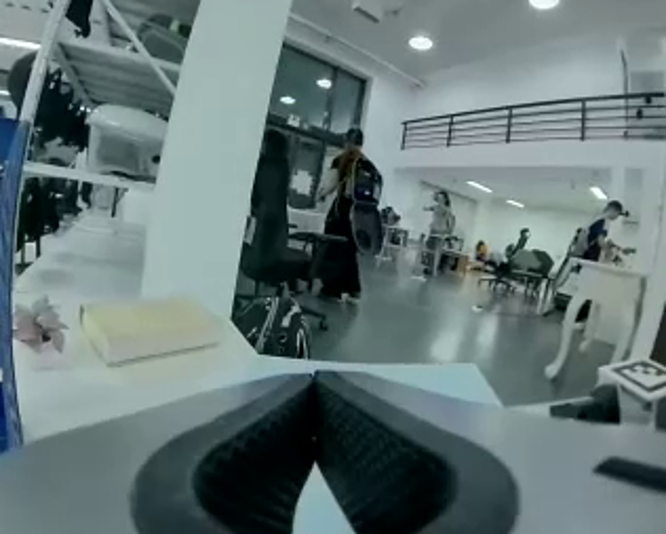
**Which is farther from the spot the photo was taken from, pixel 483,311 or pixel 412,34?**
pixel 412,34

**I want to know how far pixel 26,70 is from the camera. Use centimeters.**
about 61 cm

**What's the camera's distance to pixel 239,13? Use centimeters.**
about 71 cm

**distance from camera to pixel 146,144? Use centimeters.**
about 94 cm

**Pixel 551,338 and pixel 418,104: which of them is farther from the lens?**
pixel 418,104

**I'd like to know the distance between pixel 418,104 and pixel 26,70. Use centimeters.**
about 790 cm

